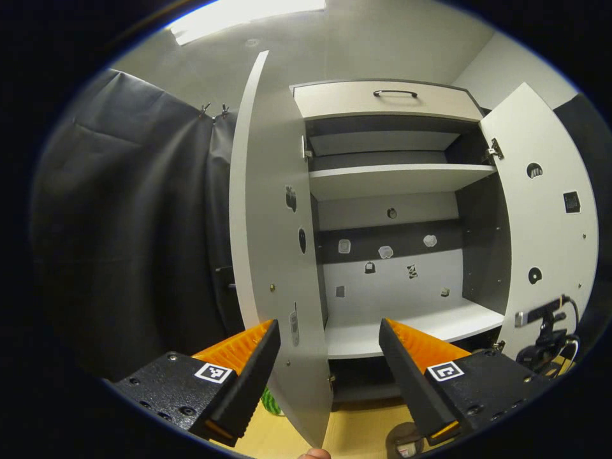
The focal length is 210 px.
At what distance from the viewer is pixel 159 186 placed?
1.647 feet

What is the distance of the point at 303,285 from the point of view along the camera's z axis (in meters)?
0.264

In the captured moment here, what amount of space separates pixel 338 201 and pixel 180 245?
20.78 inches

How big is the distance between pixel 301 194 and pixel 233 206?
18.7cm

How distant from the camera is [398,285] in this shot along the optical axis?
1.911ft

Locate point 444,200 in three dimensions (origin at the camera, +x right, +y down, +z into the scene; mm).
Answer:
(448, -111, 550)

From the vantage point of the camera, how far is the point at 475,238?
1.469ft

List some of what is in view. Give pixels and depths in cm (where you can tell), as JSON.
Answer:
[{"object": "cable", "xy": [576, 313]}, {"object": "cabinet", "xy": [393, 255], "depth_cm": 59.0}, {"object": "top drawer", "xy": [390, 99], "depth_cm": 35.3}]

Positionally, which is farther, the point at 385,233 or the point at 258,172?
the point at 385,233

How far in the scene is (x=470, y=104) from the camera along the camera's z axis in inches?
12.17

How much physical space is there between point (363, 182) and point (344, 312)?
46.5 cm

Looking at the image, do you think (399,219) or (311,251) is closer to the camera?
(311,251)

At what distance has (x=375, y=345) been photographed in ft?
1.213

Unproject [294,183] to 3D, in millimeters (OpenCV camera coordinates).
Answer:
(-17, -72, 276)

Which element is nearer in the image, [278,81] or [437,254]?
[278,81]

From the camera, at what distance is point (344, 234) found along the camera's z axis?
62.7cm

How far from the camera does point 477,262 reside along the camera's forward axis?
43.8 cm

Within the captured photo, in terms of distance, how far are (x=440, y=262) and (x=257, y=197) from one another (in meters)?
0.634
